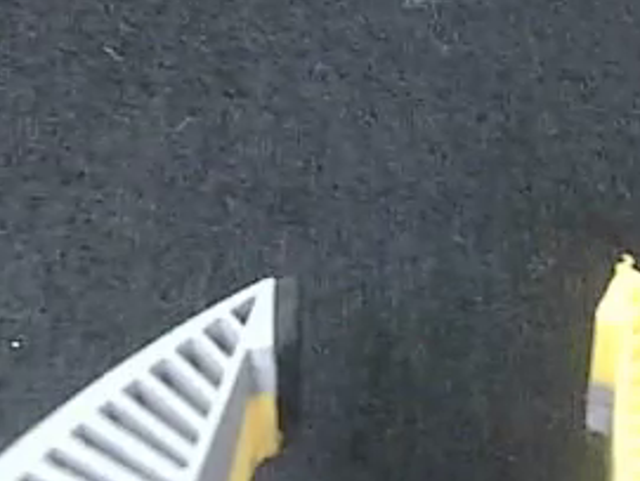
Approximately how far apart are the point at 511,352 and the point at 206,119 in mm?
67

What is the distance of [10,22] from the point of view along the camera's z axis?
7.50 inches

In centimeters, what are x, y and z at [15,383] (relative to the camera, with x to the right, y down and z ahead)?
(-4.7, 2.2, 17.0)

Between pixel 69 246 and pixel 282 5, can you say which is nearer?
pixel 69 246

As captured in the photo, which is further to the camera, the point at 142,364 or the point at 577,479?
the point at 577,479

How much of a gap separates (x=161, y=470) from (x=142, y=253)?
3.30 inches

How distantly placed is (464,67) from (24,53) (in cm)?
8.3

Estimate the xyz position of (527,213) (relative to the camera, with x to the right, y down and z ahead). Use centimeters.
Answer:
(3.8, -0.5, 19.8)

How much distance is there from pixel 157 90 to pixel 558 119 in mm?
78

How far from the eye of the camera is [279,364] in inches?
4.85

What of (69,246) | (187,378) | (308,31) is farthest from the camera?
(308,31)

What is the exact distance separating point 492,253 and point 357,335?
30 mm

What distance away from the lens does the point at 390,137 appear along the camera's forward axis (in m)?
0.198

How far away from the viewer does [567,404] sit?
187 millimetres

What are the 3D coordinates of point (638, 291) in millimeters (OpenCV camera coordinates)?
(39, 6, 131)

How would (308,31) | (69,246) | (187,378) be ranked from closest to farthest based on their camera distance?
(187,378), (69,246), (308,31)

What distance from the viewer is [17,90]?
186 millimetres

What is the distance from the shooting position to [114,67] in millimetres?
192

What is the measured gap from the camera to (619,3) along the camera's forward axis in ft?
0.722

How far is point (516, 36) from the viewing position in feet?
0.695

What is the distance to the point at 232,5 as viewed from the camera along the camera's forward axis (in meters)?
0.201

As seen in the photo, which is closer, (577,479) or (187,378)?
(187,378)

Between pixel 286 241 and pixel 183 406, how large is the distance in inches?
3.17
